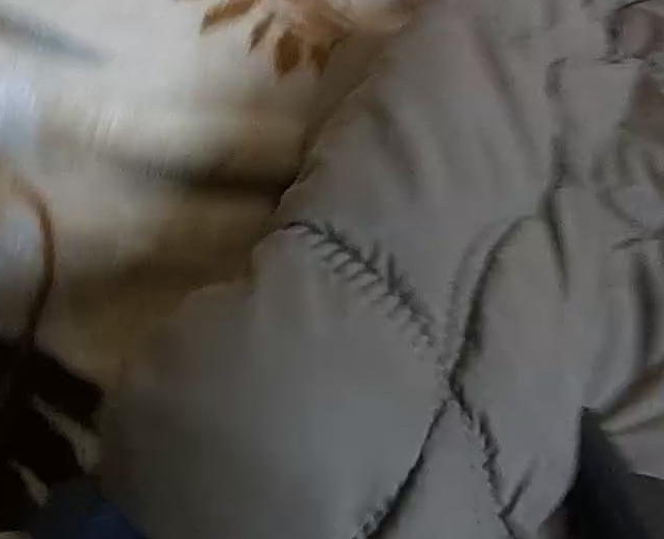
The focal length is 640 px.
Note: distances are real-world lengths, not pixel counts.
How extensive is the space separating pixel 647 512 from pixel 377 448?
0.04 meters

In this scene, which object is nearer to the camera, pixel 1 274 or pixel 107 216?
pixel 1 274

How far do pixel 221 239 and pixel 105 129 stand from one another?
4.2 cm

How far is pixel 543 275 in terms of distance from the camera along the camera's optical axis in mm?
118

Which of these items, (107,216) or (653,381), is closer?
(653,381)

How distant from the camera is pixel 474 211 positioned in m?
0.12

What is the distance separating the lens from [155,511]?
0.285ft

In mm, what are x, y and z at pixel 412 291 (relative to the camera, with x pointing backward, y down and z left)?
(-102, 4, -13)

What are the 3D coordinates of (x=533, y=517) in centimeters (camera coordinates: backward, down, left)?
(-9.8, 4.2, -3.3)

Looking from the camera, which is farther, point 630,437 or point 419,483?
point 630,437

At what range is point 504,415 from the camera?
0.330 feet

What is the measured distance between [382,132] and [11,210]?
0.08 meters

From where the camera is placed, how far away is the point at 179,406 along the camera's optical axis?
3.38 inches

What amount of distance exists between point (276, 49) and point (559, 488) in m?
0.19

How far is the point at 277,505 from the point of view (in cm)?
8.3

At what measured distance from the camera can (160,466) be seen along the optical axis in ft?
0.28

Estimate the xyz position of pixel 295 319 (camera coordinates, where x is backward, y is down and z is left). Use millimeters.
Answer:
(-92, 7, 5)

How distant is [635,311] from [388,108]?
7.0cm

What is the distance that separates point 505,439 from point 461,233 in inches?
1.47

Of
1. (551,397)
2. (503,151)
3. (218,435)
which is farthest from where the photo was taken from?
(503,151)

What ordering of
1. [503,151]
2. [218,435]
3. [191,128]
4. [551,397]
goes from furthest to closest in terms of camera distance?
[191,128]
[503,151]
[551,397]
[218,435]

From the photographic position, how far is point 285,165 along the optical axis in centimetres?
18.8

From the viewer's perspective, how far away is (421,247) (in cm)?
10.7
